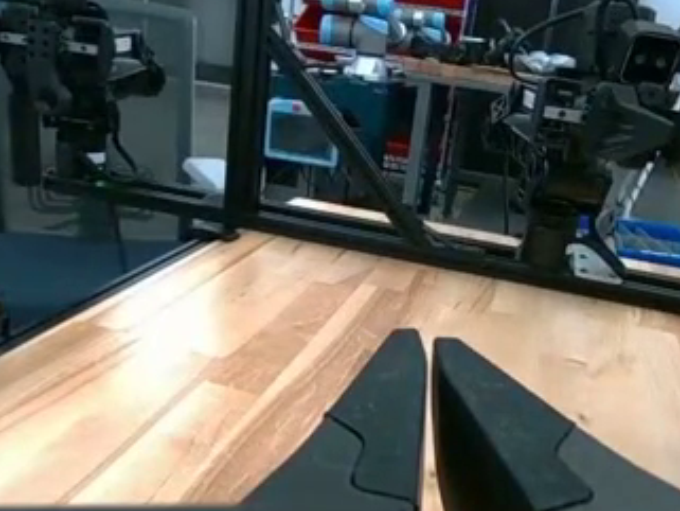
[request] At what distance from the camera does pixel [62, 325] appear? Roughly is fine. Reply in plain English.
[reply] Estimated at 49 centimetres.
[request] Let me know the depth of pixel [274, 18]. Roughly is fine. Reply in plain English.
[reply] It's roughly 66 centimetres from the lens.
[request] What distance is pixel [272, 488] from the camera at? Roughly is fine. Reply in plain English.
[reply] The camera is 6 centimetres from pixel [272, 488].
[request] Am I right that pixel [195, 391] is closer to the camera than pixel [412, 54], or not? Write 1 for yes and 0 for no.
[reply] 1
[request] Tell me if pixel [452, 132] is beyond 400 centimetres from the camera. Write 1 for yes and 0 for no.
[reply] 0
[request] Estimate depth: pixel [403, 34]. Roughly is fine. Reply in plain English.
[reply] The camera is 194 centimetres from pixel [403, 34].
